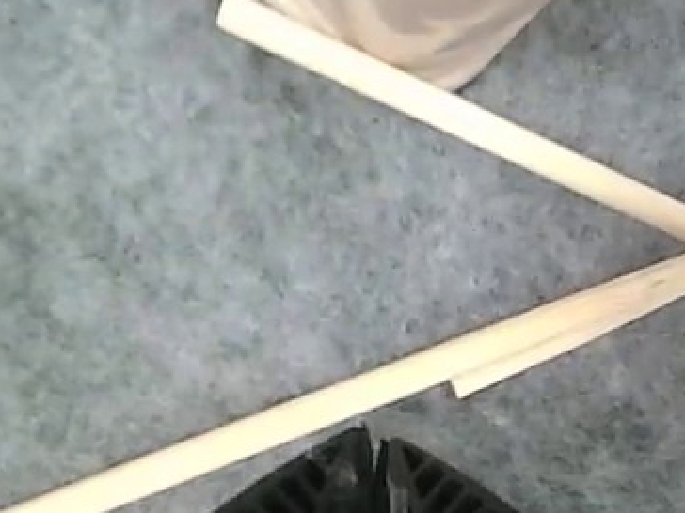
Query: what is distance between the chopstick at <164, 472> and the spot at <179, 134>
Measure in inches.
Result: Best guess: 2.1 in.
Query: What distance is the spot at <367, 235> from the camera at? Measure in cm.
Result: The depth is 14.1 cm.
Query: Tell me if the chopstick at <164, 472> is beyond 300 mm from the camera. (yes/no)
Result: no
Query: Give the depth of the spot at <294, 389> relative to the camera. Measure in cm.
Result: It's about 13.9 cm away.
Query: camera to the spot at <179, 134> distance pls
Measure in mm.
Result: Somewhere near 137 mm.
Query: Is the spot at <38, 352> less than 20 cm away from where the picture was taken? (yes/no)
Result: yes
